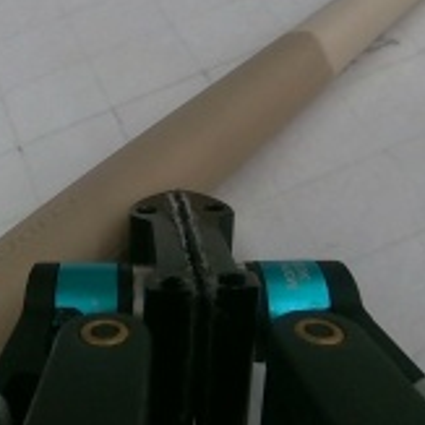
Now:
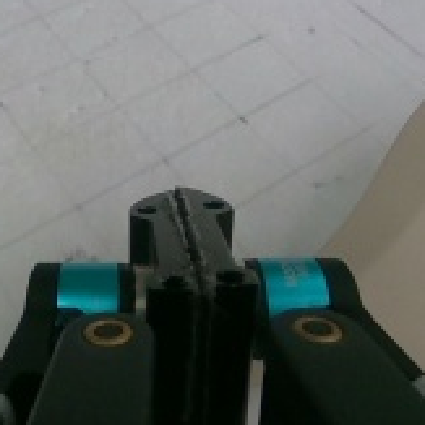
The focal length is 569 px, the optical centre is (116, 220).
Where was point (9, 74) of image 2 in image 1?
out of view
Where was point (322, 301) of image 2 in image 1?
on the gripper
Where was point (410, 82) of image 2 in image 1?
out of view
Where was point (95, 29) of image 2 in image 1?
out of view
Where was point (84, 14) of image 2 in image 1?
out of view
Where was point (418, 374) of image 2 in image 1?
on the gripper
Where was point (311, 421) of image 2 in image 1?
on the gripper
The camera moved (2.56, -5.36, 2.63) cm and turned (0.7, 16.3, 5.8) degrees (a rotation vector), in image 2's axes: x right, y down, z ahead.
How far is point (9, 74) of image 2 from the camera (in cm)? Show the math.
Match in image 1: out of view, so can't triangulate
Depth ≈ 14.6 cm
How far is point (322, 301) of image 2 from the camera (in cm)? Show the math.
Match in image 1: it moves with the camera, so can't triangulate
Depth ≈ 7.3 cm
